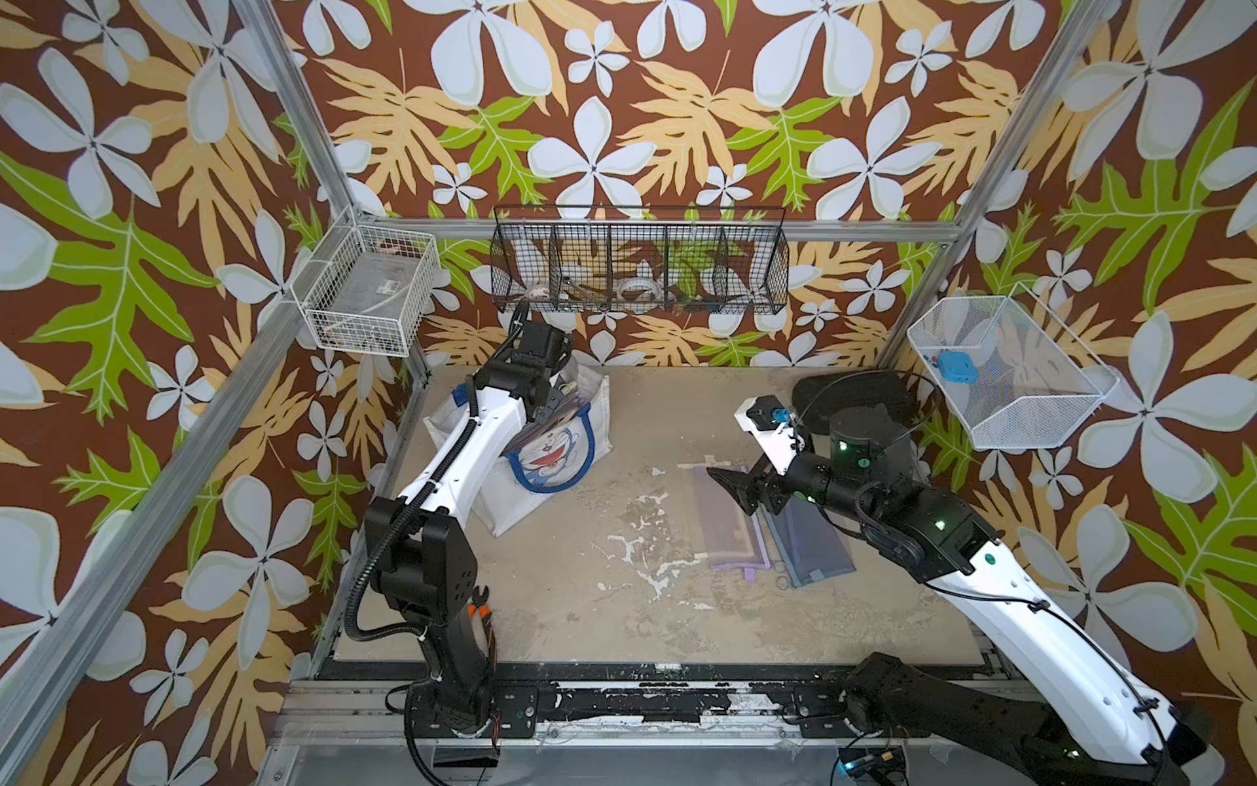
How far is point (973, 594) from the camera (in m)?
0.43
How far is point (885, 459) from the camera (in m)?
0.45
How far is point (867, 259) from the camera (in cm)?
103.0
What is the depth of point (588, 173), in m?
0.89
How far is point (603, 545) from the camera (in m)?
0.94
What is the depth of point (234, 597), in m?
0.66
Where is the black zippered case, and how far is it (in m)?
(890, 393), 1.104 m
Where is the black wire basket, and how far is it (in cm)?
(556, 258), 98.5 cm
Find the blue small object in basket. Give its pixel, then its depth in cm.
(958, 365), 87.6 cm
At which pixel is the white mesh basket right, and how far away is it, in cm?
(1031, 385), 80.3 cm
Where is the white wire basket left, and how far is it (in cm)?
(358, 287), 87.6 cm
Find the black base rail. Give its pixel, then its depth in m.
(804, 702), 0.762 m
